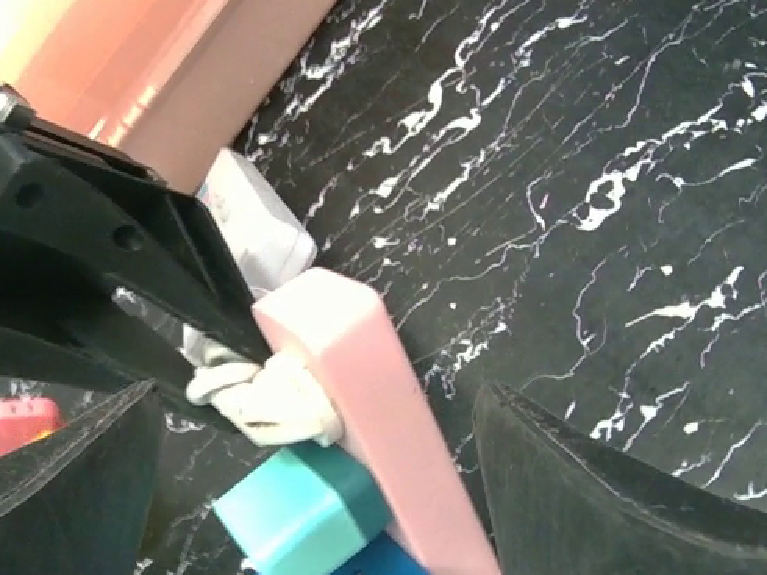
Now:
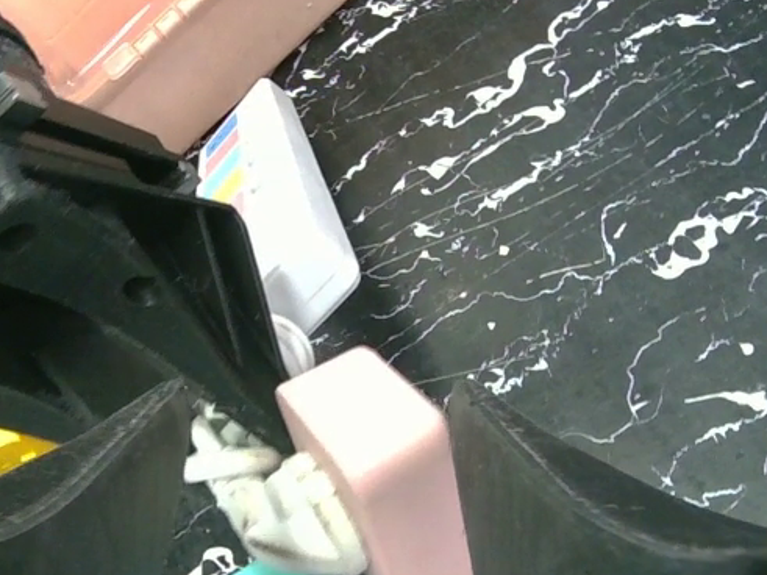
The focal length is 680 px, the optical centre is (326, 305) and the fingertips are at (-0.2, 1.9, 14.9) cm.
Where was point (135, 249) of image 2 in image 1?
[119, 210]
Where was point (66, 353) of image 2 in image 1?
[83, 320]
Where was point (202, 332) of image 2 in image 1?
[182, 270]
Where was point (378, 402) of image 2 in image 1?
[337, 299]
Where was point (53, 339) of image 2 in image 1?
[72, 312]
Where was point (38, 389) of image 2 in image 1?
[66, 343]
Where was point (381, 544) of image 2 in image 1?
[349, 404]
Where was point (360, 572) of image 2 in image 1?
[337, 436]
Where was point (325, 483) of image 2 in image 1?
[297, 362]
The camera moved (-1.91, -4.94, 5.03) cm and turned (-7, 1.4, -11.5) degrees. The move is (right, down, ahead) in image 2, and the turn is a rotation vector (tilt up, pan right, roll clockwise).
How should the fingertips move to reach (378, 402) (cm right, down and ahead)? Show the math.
Same point in image 1: (337, 299)
Lens distortion: small
Without the rotation = (337, 299) rotated by (7, -1.4, 11.5) degrees = (330, 217)
Disparity in y = 217 - 402 = -185 px
Pixels from centre = 217 - 305 = -88 px
Depth = (focal length · move down - pixels from centre · move ahead) / disparity = (680 · (-4.94) - (-88) · 5.03) / (-185) = (-3359.2 - (-442.64)) / (-185) = -2916.56 / (-185) = 15.8 cm
Right of the camera = (x - centre x) · depth / focal length = (378 - 326) · 15.8 / 680 = 1.2 cm
Down from the camera = (y - centre y) · depth / focal length = (402 - 305) · 15.8 / 680 = 2.3 cm
From the fingertips = (right, down, depth) - fingertips = (1.2, 2.3, 15.8) - (-0.2, 1.9, 14.9) = (1.4, 0.4, 0.9) cm
Between the fingers? yes
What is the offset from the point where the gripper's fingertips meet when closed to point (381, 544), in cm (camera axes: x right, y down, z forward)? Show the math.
Same point in image 1: (349, 404)
Lens distortion: small
Without the rotation = (349, 404) rotated by (7, -1.4, 11.5) degrees = (321, 322)
Disparity in y = 322 - 544 = -222 px
Pixels from centre = 322 - 305 = 17 px
Depth = (focal length · move down - pixels from centre · move ahead) / disparity = (680 · (-4.94) - 17 · 5.03) / (-222) = (-3359.2 - 85.51) / (-222) = -3444.71 / (-222) = 15.5 cm
Right of the camera = (x - centre x) · depth / focal length = (381 - 326) · 15.5 / 680 = 1.3 cm
Down from the camera = (y - centre y) · depth / focal length = (544 - 305) · 15.5 / 680 = 5.4 cm
From the fingertips = (right, down, depth) - fingertips = (1.3, 5.4, 15.5) - (-0.2, 1.9, 14.9) = (1.5, 3.5, 0.6) cm
Between the fingers? no
